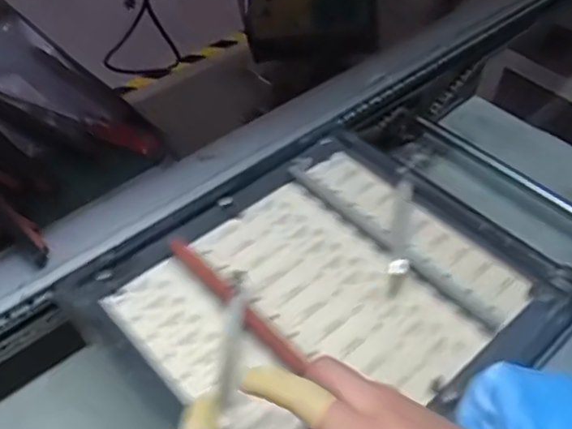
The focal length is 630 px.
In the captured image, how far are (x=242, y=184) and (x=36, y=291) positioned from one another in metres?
0.191

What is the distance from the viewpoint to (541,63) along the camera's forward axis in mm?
1186

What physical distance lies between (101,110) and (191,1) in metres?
0.368

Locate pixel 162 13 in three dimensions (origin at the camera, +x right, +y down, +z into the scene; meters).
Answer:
(-0.184, -0.299, 0.910)

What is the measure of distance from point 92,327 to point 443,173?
18.35 inches

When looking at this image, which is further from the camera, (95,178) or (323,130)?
(323,130)

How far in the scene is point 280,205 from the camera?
0.552 meters

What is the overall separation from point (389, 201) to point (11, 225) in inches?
12.50

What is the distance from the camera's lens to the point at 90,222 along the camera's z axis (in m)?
0.518

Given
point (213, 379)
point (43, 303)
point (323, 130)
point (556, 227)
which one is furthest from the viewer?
point (556, 227)

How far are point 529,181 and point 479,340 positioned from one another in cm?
28.8

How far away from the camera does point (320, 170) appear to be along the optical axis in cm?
58.7

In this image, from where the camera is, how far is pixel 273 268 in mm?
518

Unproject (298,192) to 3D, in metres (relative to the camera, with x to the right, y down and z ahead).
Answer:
(0.010, -0.020, 0.554)

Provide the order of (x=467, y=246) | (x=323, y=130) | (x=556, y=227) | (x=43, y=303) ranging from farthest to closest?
(x=556, y=227)
(x=323, y=130)
(x=467, y=246)
(x=43, y=303)

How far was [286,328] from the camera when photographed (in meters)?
0.475

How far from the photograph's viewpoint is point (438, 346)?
1.525 ft

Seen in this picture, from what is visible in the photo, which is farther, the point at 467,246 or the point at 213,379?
the point at 467,246

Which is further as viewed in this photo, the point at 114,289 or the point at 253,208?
the point at 253,208

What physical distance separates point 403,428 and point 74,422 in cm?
30.8

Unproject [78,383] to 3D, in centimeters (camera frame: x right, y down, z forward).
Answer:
(-17.8, 14.4, 53.5)

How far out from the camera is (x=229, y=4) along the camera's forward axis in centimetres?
91.3

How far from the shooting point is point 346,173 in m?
0.592
